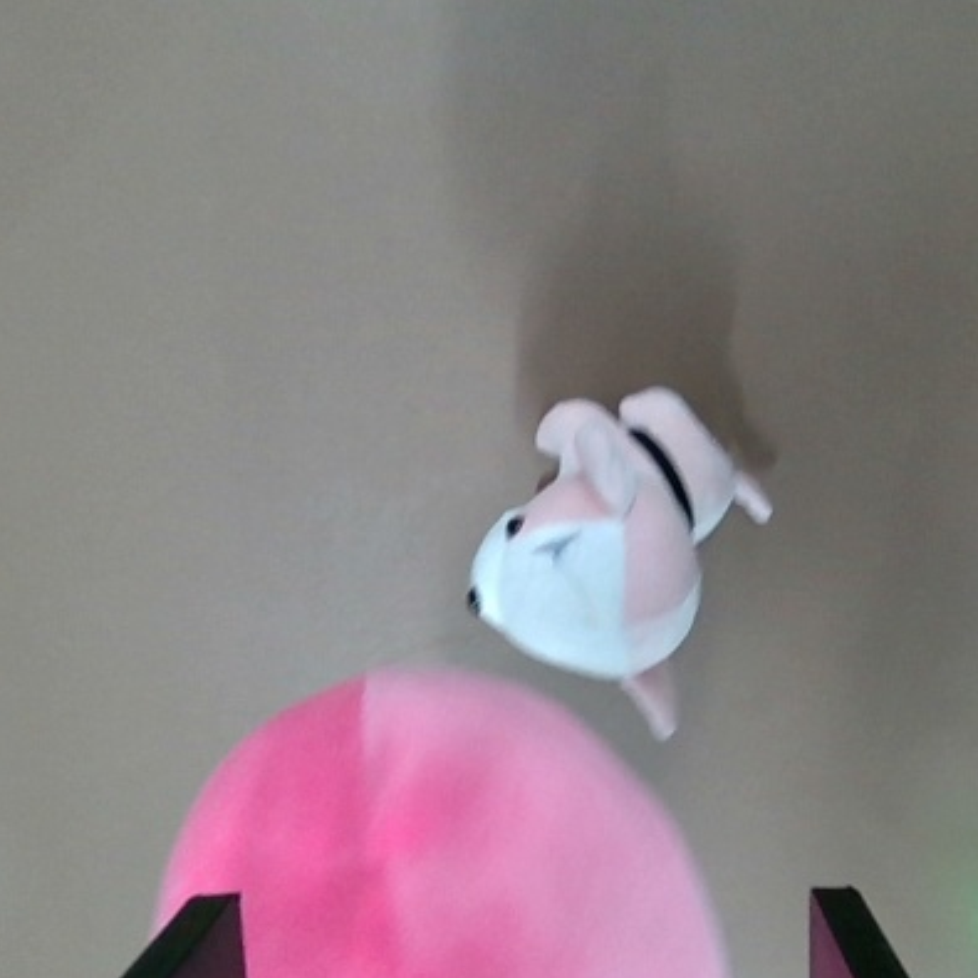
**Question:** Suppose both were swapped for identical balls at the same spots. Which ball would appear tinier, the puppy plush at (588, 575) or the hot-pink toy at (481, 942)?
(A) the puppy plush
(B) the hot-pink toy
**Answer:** A

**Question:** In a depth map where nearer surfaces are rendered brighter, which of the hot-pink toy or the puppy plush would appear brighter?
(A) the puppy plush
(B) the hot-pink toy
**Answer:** B

